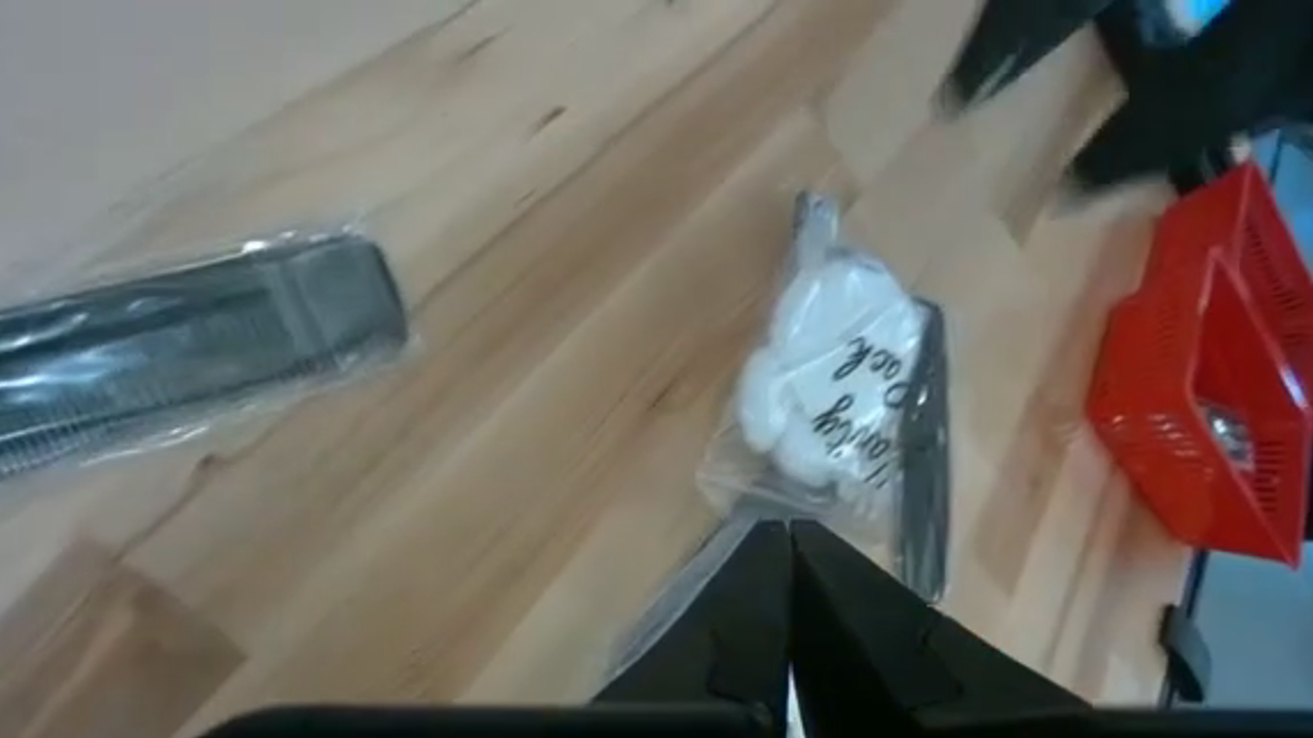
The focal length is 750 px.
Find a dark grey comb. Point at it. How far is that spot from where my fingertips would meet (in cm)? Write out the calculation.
Where the fingertips would meet: pixel (798, 551), depth ≈ 11.0 cm
Dark grey comb: pixel (134, 357), depth ≈ 15.4 cm
Forward = object depth − fingertip depth = 15.4 − 11.0 = 4.4 cm
Right of the fingertips ≈ -13.4 cm
Down from the fingertips ≈ -3.2 cm
Distance = √(forward² + right² + down²) = √(4.4² + (-13.4)² + (-3.2)²) = 14.5 cm
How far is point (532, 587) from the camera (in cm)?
20.0
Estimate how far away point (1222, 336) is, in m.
0.434
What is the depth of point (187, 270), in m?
0.162
